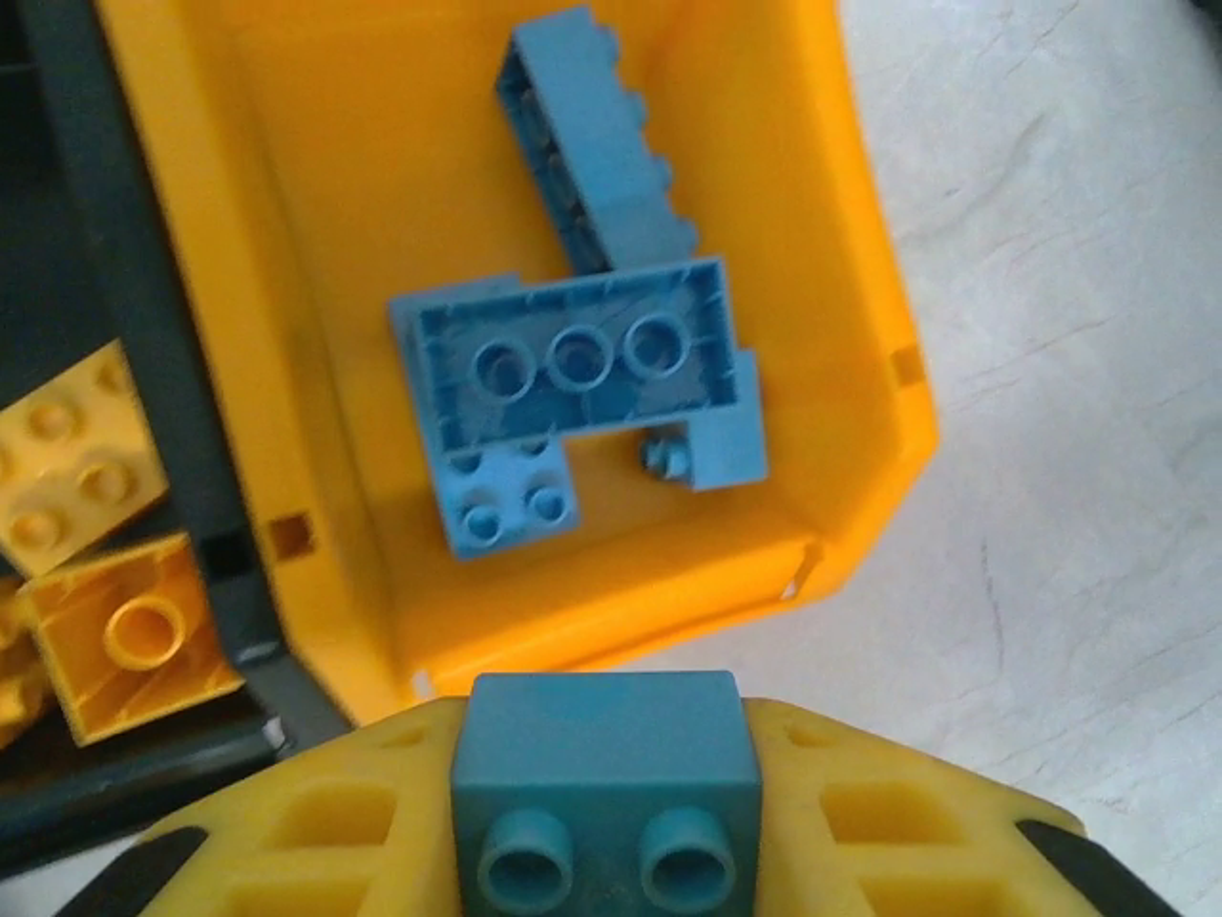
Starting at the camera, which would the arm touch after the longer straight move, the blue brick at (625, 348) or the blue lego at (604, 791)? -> the blue brick
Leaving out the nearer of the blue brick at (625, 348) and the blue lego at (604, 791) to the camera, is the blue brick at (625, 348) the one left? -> yes
